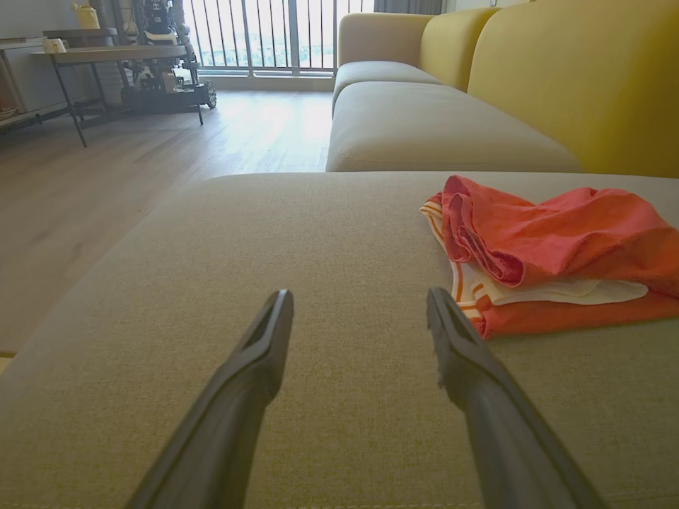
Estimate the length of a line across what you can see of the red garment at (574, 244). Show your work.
Physical size: about 18.9 cm
Edge pixels: (451, 259), (678, 233)
Apparent size = sqrt((678 - 451)^2 + (259 - 233)^2) = 228 px
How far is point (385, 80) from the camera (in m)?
1.66
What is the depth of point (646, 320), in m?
0.27
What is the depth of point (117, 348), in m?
0.24
